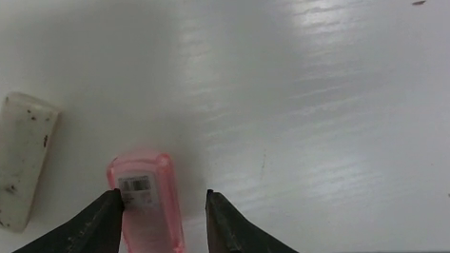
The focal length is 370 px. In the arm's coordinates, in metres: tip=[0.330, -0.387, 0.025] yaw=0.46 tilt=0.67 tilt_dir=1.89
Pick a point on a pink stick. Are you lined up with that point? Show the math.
Pink stick: pixel (149, 248)
Going straight down, the gripper lands at: (162, 199)
Gap right in the image ≈ -0.005 m
Gap up in the image ≈ -0.022 m
Image right, in the arm's axes = (cos(yaw), sin(yaw)) = (cos(0.46), sin(0.46)) = (0.896, 0.444)
Image up, in the arm's axes = (-sin(yaw), cos(yaw)) = (-0.444, 0.896)
Move = gap right × image right + gap up × image up = -0.005 × (0.896, 0.444) + (-0.022) × (-0.444, 0.896) = (0.005, -0.022) m
Goal = tip + move = (0.330, -0.387) + (0.005, -0.022) = (0.335, -0.409) m
Length of the move = √(0.005² + (-0.022)²) = 0.023 m
Lined up (within 0.02 m)? 0.023 ≥ 0.02, so no
